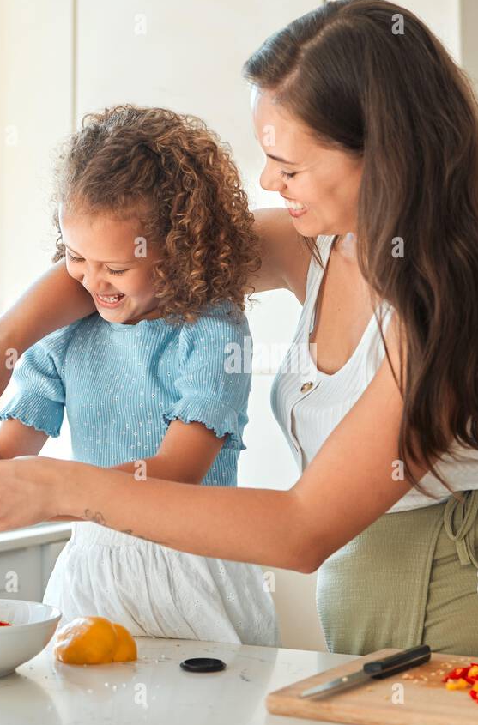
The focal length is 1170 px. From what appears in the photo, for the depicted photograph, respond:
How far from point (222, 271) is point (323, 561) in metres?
0.44

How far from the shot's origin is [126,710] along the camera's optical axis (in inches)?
45.1

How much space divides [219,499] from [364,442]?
0.17 metres

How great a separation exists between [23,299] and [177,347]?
0.74ft

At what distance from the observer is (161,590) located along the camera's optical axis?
1.55 m

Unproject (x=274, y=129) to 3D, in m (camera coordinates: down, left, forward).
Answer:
(-0.27, -0.04, 1.39)

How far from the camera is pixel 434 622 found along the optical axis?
1411 mm

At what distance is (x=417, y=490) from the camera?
1.41m

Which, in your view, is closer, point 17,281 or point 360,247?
point 360,247

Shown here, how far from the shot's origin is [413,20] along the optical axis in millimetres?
1366

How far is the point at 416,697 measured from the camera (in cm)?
111

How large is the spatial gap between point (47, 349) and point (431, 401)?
0.67 meters

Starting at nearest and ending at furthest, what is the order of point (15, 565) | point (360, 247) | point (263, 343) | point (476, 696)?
point (476, 696) < point (360, 247) < point (15, 565) < point (263, 343)

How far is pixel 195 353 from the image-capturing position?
1.55 meters

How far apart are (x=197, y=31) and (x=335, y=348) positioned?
2023mm

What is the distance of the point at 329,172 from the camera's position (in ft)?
4.52

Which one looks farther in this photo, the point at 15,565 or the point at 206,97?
the point at 206,97

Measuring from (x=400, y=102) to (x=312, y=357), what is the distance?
0.38 m

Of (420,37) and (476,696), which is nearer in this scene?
(476,696)

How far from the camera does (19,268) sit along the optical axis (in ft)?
11.8

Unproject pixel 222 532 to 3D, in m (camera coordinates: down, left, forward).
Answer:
(0.18, 0.02, 1.25)

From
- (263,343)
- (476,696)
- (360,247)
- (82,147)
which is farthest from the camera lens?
(263,343)

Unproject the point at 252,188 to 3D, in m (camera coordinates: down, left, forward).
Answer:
(-0.48, -0.04, 3.23)
